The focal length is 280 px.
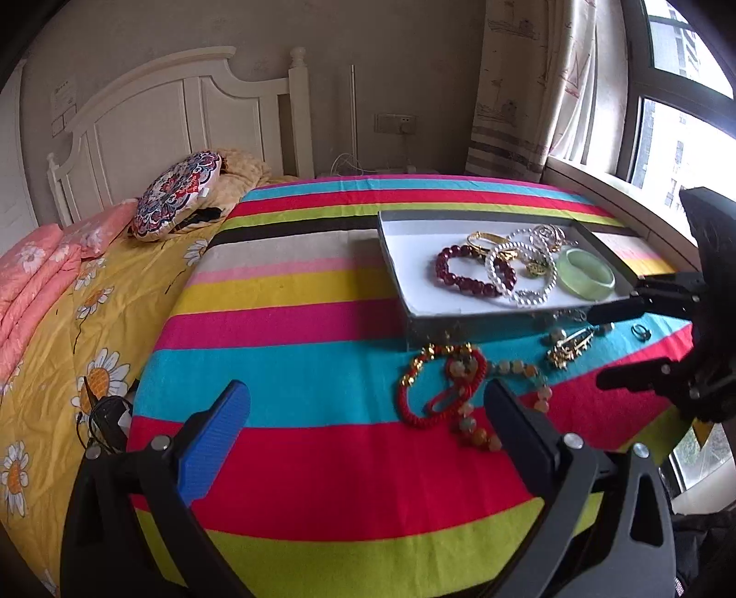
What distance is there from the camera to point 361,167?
1116mm

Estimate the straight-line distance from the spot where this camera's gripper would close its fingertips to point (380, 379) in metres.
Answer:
0.050

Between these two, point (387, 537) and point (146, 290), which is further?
point (146, 290)

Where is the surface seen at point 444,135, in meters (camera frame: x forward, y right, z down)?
(1.059, 0.342, -0.736)

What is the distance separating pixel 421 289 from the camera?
24.1cm

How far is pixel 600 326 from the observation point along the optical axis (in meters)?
0.195

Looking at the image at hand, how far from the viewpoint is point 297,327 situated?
21.4cm

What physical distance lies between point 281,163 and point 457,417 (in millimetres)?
1164

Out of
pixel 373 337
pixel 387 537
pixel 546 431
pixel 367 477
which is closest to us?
pixel 546 431

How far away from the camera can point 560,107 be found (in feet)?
1.654

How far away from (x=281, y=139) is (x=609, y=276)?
115.2cm

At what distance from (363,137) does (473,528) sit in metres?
1.233

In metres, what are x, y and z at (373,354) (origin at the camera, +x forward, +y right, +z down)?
(0.194, 0.004, 0.035)

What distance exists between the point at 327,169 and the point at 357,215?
87.5 centimetres

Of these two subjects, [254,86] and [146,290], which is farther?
[254,86]

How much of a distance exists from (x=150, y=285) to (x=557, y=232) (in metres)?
0.799

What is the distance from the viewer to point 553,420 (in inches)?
5.64

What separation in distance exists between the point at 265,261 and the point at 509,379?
0.255 metres

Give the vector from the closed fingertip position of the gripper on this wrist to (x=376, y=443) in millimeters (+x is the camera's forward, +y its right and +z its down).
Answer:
(14, 6, 43)

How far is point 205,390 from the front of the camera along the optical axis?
0.550ft

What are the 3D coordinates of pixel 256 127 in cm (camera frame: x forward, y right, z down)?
(90.9, -43.8, -70.1)

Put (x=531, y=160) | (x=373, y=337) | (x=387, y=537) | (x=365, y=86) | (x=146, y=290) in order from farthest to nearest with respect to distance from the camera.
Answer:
(x=365, y=86)
(x=531, y=160)
(x=146, y=290)
(x=373, y=337)
(x=387, y=537)

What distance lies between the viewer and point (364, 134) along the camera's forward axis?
3.376ft

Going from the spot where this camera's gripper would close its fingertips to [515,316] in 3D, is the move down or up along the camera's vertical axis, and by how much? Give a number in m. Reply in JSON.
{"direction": "up", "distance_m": 0.025}

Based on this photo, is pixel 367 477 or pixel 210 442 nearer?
pixel 210 442

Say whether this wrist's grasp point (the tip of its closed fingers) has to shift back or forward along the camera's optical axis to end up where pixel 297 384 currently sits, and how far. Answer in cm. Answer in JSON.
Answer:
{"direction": "forward", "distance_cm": 4.4}

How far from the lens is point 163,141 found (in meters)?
0.838
